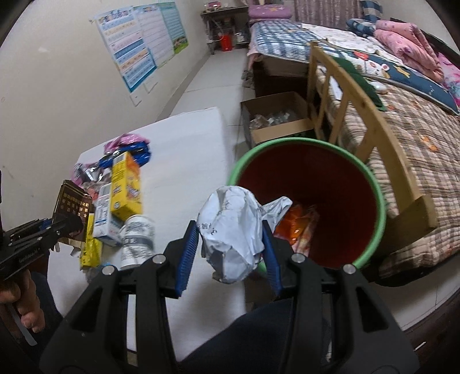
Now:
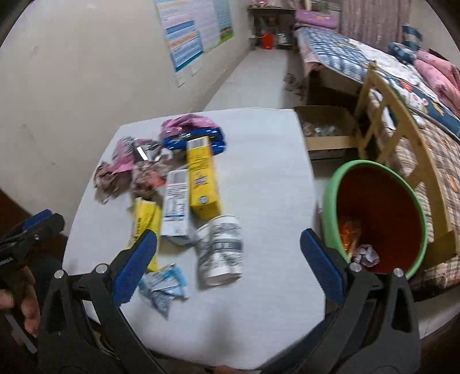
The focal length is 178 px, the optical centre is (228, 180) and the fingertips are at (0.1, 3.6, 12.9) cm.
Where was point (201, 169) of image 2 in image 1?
[118, 180]
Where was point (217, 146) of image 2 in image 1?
[144, 157]
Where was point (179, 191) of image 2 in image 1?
[105, 201]
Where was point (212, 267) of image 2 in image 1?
[122, 260]
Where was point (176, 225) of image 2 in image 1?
[101, 228]
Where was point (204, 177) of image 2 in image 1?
[119, 186]
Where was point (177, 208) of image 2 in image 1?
[102, 214]
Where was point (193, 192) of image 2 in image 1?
[112, 199]
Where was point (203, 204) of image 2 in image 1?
[117, 209]
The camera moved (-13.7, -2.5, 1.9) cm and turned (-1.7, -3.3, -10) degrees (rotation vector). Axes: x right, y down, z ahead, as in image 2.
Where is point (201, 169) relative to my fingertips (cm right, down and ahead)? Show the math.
Match in image 1: (118, 180)
Lens distortion: too large to triangulate
Estimated depth ≈ 26.6 cm
Right of the camera ≈ -4.0 cm
Down from the camera ≈ -1.8 cm
From the fingertips = (right, down, depth) - fingertips = (-4.0, -1.8, 26.6) - (0.1, 3.6, 12.9) = (-4.1, -5.4, 13.7) cm
Is that point where the fingertips would close? no
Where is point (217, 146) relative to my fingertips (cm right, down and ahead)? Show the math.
Match in image 1: (144, 157)
Lens distortion: too large to triangulate
Estimated depth ≈ 36.0 cm
Right of the camera ≈ -2.2 cm
Down from the camera ≈ -7.1 cm
From the fingertips = (right, down, depth) - fingertips = (-2.2, -7.1, 36.0) - (0.1, 3.6, 12.9) = (-2.3, -10.7, 23.1) cm
Is that point where the fingertips would close? no
